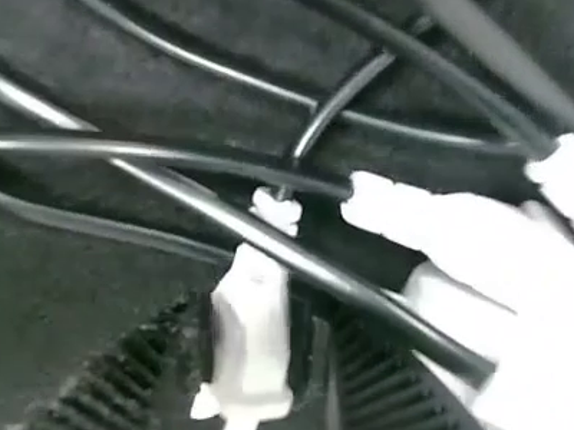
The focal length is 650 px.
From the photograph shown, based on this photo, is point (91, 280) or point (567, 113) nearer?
point (567, 113)

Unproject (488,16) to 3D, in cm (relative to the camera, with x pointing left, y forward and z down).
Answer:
(-3.1, 10.3, -3.1)

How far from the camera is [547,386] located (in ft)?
0.344

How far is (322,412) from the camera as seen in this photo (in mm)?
145

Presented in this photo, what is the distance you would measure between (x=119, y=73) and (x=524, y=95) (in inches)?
2.68

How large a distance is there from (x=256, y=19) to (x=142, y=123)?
2.7 cm

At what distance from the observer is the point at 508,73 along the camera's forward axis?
10.6 cm

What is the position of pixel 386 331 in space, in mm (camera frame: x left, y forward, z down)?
(-18, 114, 21)

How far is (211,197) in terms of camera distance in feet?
0.376

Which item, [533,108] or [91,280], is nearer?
[533,108]

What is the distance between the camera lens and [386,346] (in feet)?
0.366

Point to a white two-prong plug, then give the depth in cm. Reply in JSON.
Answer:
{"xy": [247, 350], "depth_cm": 11.9}

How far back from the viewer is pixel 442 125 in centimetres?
11.7

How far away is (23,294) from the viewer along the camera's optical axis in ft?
0.428

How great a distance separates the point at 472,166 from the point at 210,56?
52 millimetres

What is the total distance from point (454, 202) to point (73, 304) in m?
0.078

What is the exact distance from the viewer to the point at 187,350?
0.114 m
